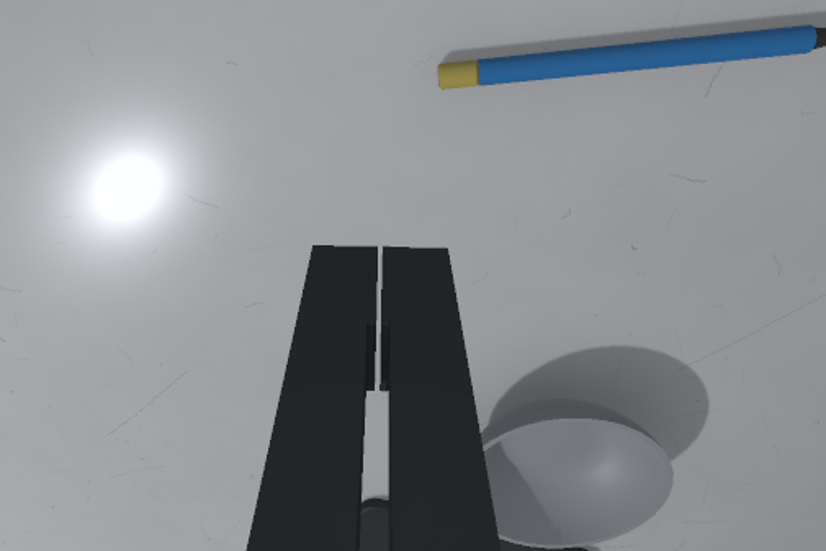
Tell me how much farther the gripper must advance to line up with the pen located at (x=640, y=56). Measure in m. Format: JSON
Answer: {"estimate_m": 0.100}
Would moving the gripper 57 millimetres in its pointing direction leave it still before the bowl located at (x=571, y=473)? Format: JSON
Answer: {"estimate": true}
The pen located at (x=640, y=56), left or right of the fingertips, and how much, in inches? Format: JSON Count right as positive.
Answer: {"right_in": 3.5}
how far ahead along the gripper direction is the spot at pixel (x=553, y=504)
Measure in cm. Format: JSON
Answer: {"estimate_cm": 9.9}
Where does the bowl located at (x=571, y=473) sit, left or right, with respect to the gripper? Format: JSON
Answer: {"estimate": "right"}
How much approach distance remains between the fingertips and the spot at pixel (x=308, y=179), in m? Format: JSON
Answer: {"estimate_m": 0.114}
